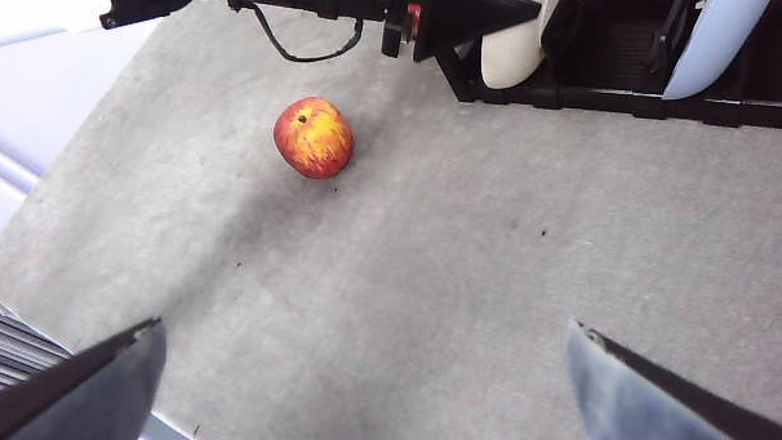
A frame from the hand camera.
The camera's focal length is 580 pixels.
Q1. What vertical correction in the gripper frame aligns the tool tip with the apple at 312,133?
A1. down by 45mm

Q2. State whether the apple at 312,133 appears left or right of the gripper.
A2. left

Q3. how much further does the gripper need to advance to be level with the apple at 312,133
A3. about 410mm

